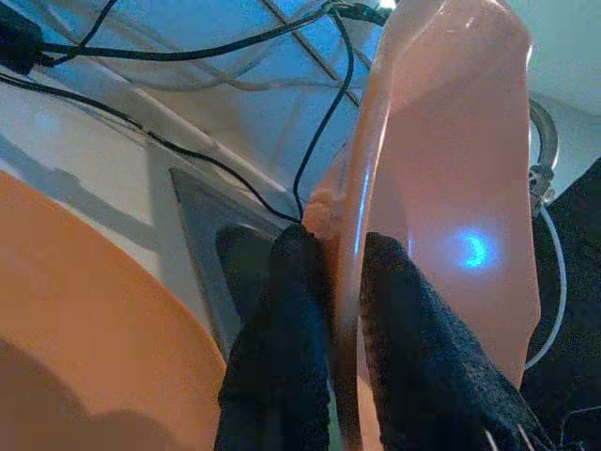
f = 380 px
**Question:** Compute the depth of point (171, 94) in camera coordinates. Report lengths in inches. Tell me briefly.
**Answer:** In this image, the depth of point (171, 94) is roughly 16.4 inches.

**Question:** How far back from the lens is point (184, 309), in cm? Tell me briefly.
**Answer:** In camera coordinates, point (184, 309) has a depth of 21.9 centimetres.

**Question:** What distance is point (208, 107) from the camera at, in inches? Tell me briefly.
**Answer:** From the lens, point (208, 107) is about 17.4 inches away.

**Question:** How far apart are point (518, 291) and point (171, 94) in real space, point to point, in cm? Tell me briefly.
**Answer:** From point (518, 291) to point (171, 94) it is 38.3 centimetres.

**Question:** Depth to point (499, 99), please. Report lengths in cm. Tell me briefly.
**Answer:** In this image, the depth of point (499, 99) is roughly 17.2 centimetres.

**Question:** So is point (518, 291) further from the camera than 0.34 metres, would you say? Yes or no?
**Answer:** No

